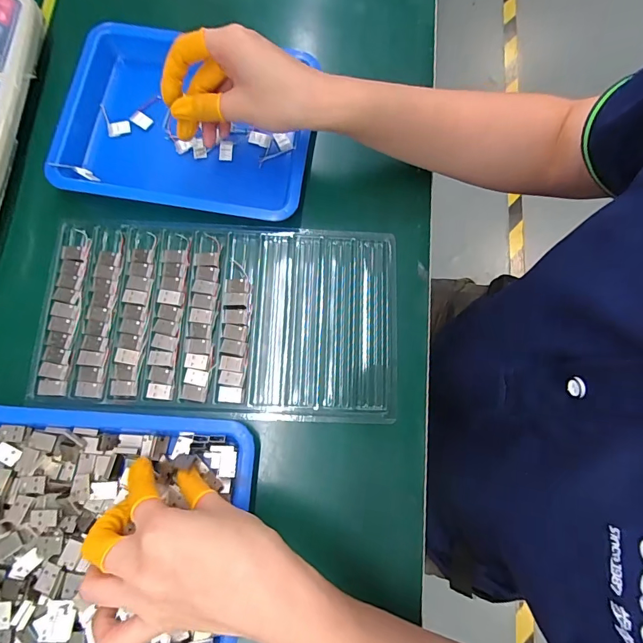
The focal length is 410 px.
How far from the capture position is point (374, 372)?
34.3cm

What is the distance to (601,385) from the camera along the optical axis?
196mm

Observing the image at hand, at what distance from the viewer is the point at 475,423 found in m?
0.303

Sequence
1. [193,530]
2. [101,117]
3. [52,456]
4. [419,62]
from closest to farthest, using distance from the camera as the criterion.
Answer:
[193,530] → [52,456] → [101,117] → [419,62]

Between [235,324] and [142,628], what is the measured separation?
206 millimetres

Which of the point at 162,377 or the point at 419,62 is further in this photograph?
the point at 419,62

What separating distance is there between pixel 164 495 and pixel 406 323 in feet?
0.769

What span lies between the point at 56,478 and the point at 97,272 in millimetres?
164

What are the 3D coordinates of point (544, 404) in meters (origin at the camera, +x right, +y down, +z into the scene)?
(0.123, 0.046, 0.227)

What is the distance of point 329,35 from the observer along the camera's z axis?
17.46 inches

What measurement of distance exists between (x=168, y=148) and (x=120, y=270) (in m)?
0.124

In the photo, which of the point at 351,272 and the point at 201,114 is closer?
the point at 201,114

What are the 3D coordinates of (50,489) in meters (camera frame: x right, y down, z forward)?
(-0.200, 0.125, 0.304)

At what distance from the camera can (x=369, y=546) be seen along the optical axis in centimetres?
31.7

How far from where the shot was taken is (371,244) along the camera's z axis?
364 mm

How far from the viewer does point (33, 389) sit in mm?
322

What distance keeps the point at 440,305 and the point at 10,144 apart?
482 millimetres

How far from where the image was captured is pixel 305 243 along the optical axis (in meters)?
0.363

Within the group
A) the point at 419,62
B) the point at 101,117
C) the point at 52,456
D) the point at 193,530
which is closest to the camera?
the point at 193,530

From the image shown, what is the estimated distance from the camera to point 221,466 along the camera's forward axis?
0.311 meters

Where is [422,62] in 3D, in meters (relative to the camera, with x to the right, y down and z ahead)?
(0.112, -0.290, 0.460)

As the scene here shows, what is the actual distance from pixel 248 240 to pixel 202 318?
79mm
